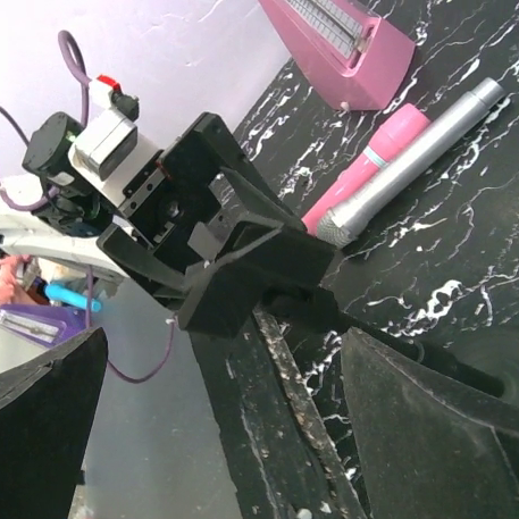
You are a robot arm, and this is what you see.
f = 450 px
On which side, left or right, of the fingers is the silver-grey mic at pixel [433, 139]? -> Right.
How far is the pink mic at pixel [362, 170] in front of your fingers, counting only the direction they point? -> Roughly 34.5 centimetres.
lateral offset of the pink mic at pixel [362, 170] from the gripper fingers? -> Right 15.8 centimetres.
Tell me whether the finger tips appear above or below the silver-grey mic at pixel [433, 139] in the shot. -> Below.
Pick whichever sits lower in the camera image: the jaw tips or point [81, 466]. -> Point [81, 466].
